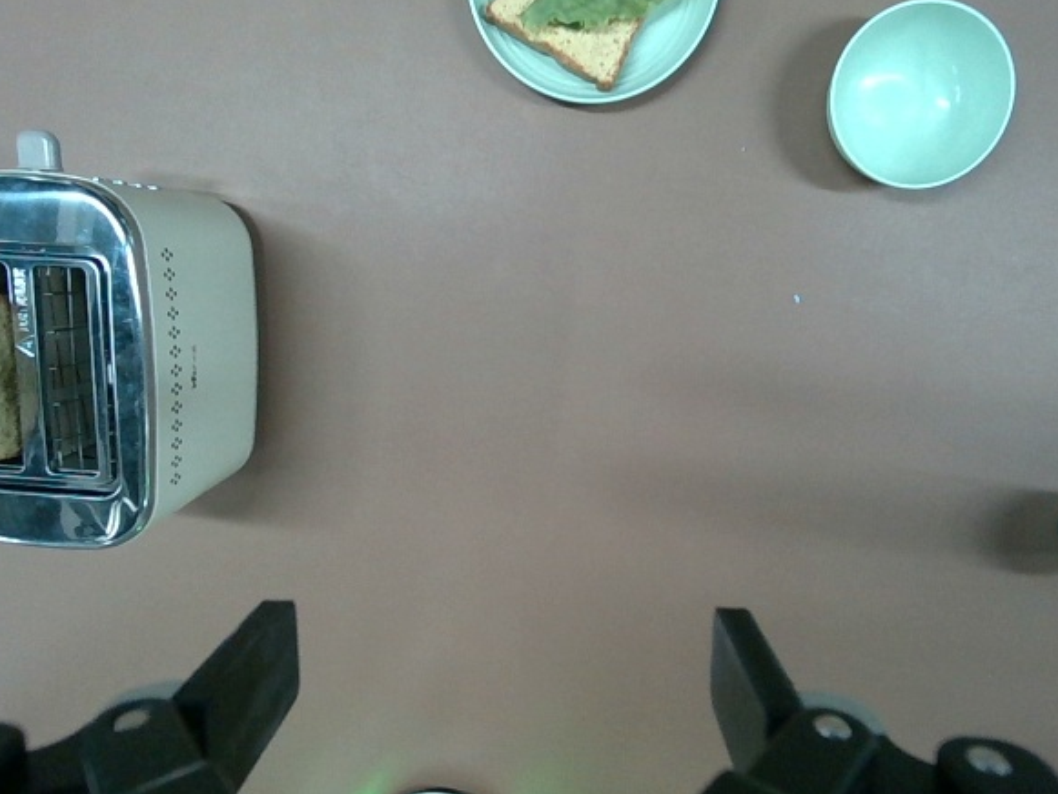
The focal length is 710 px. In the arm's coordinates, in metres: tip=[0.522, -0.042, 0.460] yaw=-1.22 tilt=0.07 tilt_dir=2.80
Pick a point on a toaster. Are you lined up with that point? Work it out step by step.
Toaster: at (126, 279)
Where the gripper would land: (561, 377)
Offset right in the picture ≈ -0.269 m
Offset up in the picture ≈ 0.090 m
Picture right, in the arm's axes = (cos(yaw), sin(yaw)) = (cos(-1.22), sin(-1.22)) = (0.344, -0.939)
Picture up, in the arm's axes = (-sin(yaw), cos(yaw)) = (0.939, 0.344)
Move = offset right × picture right + offset up × picture up = -0.269 × (0.344, -0.939) + 0.090 × (0.939, 0.344) = (-0.008, 0.284) m
Goal = tip + move = (0.522, -0.042) + (-0.008, 0.284) = (0.514, 0.242) m
Distance to move = √((-0.008)² + 0.284²) = 0.284 m
Lined up (within 0.02 m)? 0.284 ≥ 0.02, so no
